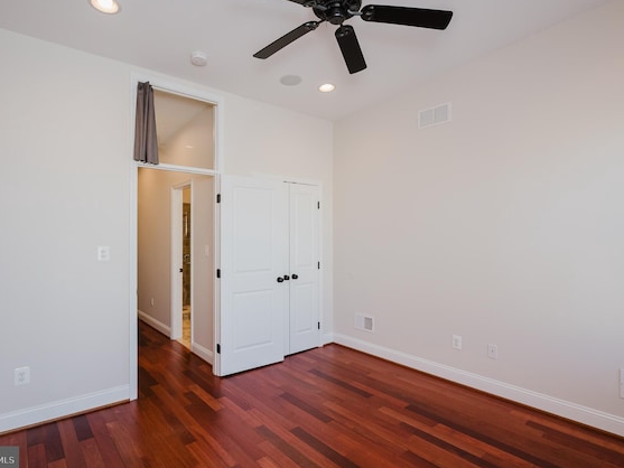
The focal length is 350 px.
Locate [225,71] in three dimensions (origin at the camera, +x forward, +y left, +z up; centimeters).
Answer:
(330, 84, 158)

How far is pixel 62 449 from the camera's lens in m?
2.33

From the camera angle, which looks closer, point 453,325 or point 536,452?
point 536,452

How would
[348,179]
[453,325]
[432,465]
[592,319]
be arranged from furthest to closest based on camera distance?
[348,179], [453,325], [592,319], [432,465]

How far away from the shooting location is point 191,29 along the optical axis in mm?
2666

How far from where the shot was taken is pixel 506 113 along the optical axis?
3.14m

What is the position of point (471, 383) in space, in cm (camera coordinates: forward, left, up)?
(335, -151, -142)

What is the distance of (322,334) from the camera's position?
463 centimetres

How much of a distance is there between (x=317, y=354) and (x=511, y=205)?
2718mm

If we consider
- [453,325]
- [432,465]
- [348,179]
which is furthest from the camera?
[348,179]

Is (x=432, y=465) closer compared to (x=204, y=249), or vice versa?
(x=432, y=465)

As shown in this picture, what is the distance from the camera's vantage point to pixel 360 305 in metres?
4.43

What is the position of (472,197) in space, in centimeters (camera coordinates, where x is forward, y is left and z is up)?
(338, -154, 35)

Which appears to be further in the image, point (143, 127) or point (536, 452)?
point (143, 127)

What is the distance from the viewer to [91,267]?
291 centimetres

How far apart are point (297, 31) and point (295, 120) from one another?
229 centimetres

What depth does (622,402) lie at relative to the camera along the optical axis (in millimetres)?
2547

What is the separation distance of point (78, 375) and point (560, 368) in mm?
3934

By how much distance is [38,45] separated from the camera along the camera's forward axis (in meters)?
2.69

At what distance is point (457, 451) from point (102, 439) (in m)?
2.50

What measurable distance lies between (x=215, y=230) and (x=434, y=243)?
234cm

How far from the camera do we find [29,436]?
248 cm

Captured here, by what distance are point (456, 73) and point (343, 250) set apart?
2390 mm
